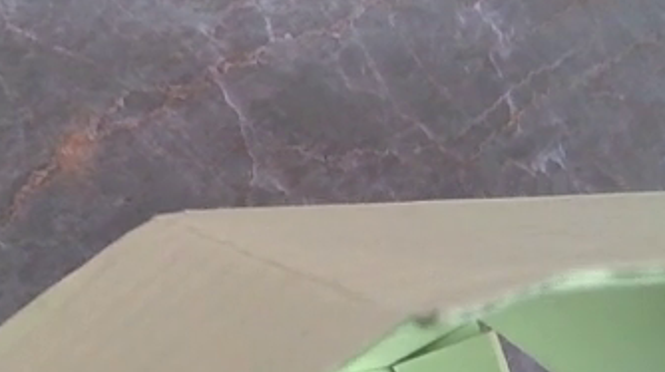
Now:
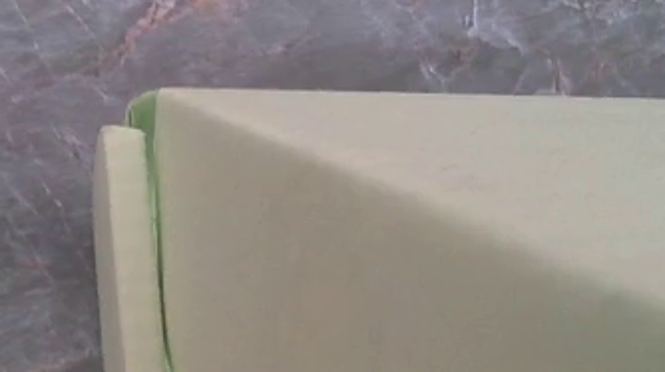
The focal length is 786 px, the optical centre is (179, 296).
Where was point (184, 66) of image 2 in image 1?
[56, 219]
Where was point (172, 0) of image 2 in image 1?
[45, 171]
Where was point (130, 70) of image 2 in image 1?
[18, 224]
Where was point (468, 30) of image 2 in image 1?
[250, 181]
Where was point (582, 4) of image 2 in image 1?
[326, 158]
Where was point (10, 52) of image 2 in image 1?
out of view
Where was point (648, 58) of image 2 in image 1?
[370, 194]
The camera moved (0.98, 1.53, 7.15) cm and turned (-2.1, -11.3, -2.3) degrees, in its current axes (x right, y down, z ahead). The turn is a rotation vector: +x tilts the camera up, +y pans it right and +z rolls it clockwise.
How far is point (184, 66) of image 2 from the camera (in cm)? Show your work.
Same point in image 1: (56, 219)
Lens distortion: small
With the camera's turn undone = (56, 219) rotated by (2.1, 11.3, 2.3) degrees = (216, 189)
Shift in y = 189 - 66 = 123 px
Pixels from centre = 189 - 296 = -107 px
Depth = (focal length × move down - pixels from centre × move ahead) / shift = (786 × 1.53 - (-107) × 7.15) / 123 = (1202.58 - (-765.05)) / 123 = 1967.63 / 123 = 16.0 cm
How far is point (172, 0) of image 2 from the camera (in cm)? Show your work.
Same point in image 1: (45, 171)
Lens distortion: small
With the camera's turn undone = (45, 171) rotated by (2.1, 11.3, 2.3) degrees = (207, 141)
Shift in y = 141 - 0 = 141 px
Pixels from centre = 141 - 296 = -155 px
Depth = (focal length × move down - pixels from centre × move ahead) / shift = (786 × 1.53 - (-155) × 7.15) / 141 = (1202.58 - (-1108.25)) / 141 = 2310.83 / 141 = 16.4 cm
